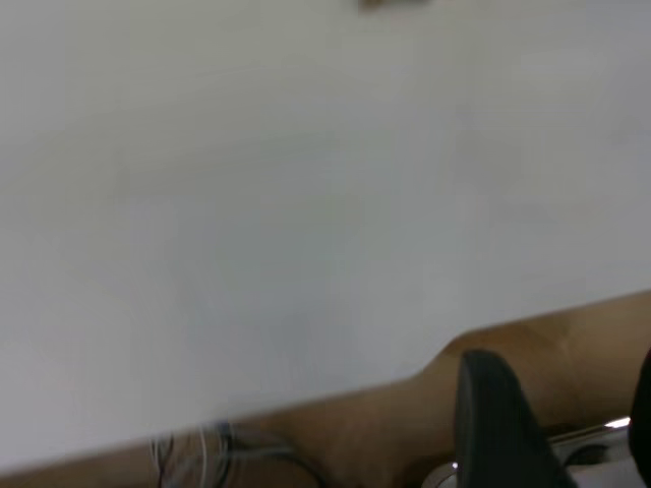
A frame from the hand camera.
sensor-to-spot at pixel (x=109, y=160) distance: 51 cm
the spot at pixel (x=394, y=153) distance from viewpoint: 51 cm
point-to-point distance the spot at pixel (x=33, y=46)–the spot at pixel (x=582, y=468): 55 cm
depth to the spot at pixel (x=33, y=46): 53 cm
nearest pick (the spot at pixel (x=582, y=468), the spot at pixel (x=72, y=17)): the spot at pixel (x=582, y=468)
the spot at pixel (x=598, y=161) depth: 50 cm
